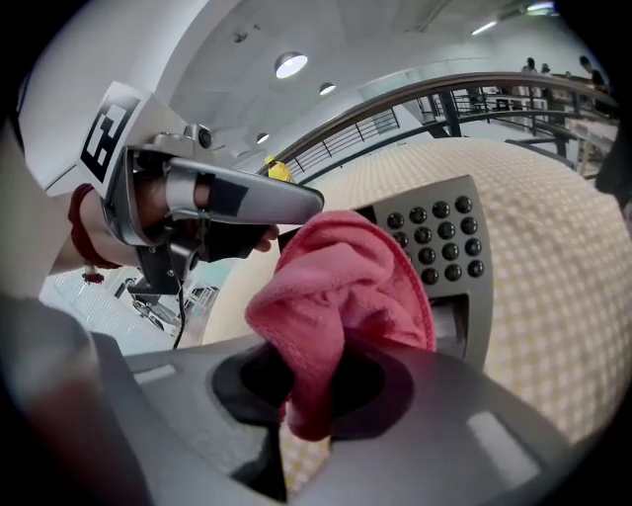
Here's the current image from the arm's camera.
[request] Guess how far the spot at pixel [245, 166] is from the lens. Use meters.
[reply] 5.79 metres.
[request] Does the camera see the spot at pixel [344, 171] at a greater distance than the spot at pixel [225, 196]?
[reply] Yep.
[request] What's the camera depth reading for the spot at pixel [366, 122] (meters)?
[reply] 4.88 metres.
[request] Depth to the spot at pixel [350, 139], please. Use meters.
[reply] 5.53 metres.
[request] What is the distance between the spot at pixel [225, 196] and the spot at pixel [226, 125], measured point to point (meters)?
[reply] 6.35 metres.
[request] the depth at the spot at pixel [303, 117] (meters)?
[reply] 4.75 metres.
